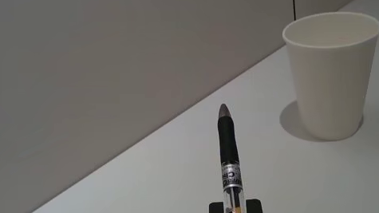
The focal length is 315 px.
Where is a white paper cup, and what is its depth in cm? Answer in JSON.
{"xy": [333, 72], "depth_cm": 27.0}
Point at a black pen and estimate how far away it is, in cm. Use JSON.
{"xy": [229, 159], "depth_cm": 17.8}
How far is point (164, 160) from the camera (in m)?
0.328
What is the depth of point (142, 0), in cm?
34.2
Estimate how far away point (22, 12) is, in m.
0.267
